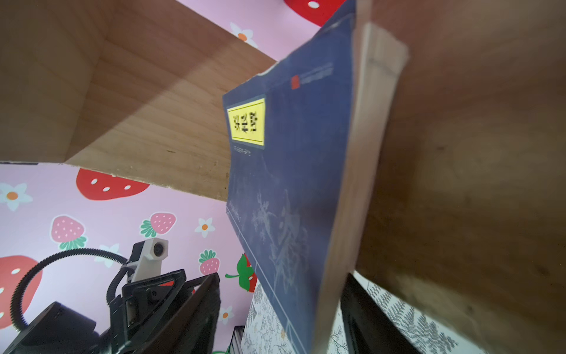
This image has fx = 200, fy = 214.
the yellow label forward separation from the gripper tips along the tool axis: 0.115 metres.
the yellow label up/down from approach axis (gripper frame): Up 0.052 metres.
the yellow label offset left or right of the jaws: Left 0.031 metres.
